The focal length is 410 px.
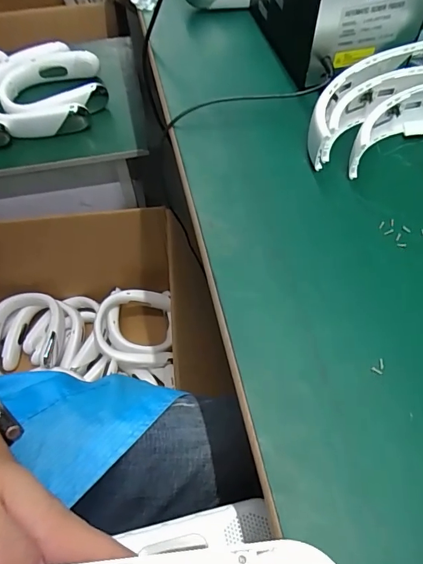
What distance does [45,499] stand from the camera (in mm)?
201

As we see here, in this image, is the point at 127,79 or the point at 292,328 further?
the point at 127,79

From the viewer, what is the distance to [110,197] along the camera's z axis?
129.0 cm

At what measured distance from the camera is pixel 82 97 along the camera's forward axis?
80.7 centimetres

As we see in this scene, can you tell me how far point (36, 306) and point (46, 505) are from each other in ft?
3.192

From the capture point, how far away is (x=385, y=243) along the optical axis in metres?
0.359

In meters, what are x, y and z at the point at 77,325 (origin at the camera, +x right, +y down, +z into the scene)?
(-0.360, 0.121, 1.104)

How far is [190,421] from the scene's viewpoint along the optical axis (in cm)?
43.6

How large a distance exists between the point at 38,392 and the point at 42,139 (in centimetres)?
57.7

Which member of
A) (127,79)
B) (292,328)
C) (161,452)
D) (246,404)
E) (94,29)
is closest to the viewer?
(246,404)

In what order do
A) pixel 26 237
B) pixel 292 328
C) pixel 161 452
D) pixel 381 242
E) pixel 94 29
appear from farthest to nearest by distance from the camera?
pixel 94 29 → pixel 26 237 → pixel 161 452 → pixel 381 242 → pixel 292 328

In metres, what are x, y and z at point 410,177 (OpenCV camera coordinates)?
(0.186, -0.096, 0.392)

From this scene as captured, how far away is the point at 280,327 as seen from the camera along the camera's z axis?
321 mm

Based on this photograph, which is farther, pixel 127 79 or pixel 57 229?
pixel 57 229

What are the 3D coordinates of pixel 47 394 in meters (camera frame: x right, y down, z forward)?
(-0.175, 0.122, 0.437)

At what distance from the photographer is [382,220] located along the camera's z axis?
1.209ft

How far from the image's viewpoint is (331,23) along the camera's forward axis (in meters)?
0.440

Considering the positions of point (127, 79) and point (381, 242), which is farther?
point (127, 79)

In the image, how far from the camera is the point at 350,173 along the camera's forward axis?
39.6cm

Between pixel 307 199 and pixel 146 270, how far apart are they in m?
0.744

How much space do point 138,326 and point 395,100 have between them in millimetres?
915

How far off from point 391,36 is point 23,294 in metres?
0.975

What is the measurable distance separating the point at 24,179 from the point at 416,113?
1135 mm
